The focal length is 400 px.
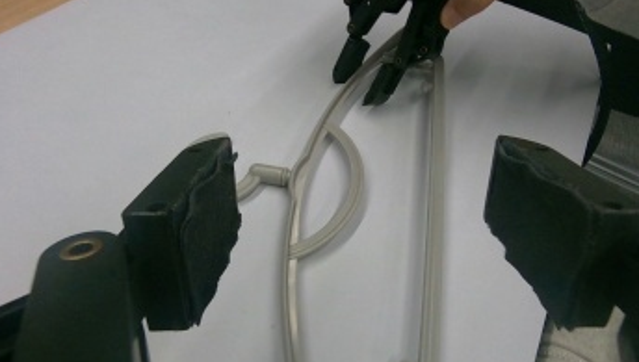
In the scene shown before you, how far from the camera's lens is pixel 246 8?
0.433 m

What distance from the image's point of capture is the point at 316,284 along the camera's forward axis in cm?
24.9

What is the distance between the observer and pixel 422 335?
0.228 metres

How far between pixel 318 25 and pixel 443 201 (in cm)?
24.0

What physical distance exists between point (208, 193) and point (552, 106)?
1.230 ft

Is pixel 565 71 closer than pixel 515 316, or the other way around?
pixel 515 316

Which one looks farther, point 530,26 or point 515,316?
point 530,26

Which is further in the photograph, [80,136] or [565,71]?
[565,71]

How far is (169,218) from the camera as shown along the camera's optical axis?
0.244 feet

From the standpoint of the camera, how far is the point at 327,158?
12.29 inches

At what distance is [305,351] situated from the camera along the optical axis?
0.225 metres

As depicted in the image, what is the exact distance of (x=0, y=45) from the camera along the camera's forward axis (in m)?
0.368

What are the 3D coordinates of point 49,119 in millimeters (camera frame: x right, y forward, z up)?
(-209, 318, 47)

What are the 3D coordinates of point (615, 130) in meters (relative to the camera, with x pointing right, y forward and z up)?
(1.038, 1.365, 0.176)

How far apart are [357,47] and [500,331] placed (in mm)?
241

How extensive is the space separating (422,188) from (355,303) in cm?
10.5

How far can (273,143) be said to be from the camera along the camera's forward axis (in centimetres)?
31.8
